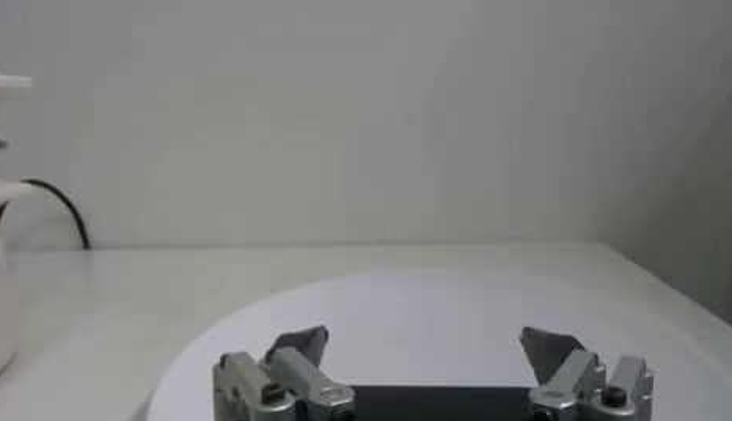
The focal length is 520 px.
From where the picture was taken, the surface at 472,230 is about 25.2 inches away.
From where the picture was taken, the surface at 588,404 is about 5.8 inches away.
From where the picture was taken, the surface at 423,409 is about 6.0 inches away.
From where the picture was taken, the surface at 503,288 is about 16.6 inches away.
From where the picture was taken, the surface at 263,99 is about 23.8 inches away.
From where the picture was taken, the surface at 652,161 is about 24.2 inches away.
